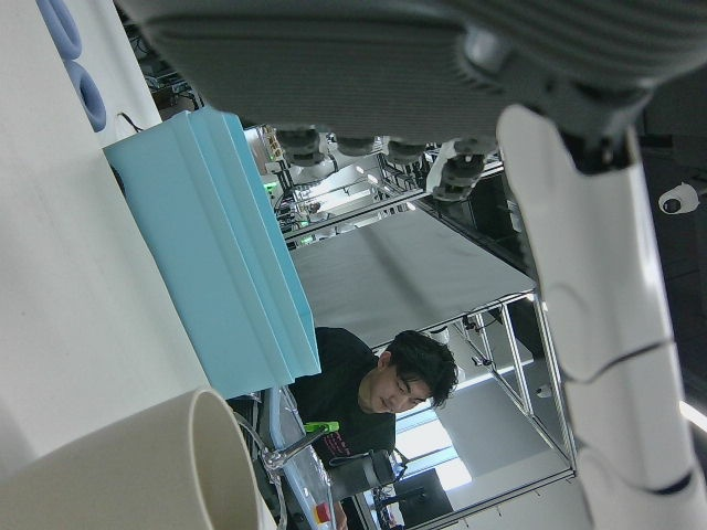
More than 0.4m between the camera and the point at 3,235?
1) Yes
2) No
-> 2
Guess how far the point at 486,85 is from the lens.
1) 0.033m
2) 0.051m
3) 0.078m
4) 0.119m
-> 3
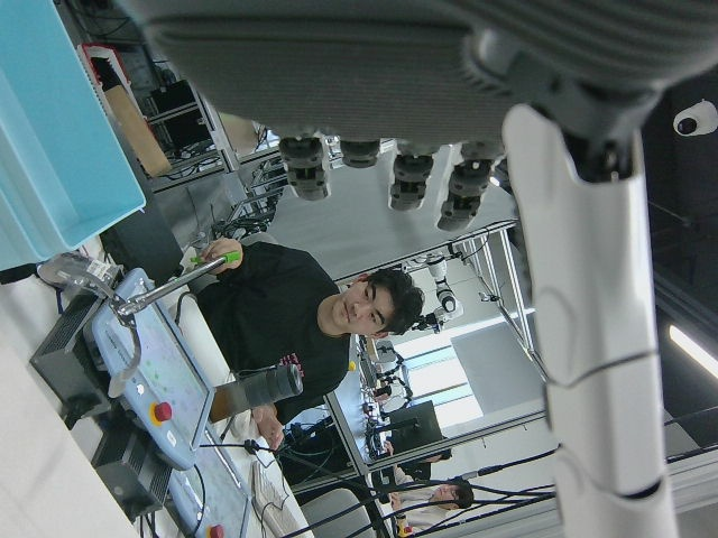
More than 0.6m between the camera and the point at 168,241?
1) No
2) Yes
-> 2
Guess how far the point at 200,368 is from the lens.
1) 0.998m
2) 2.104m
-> 1
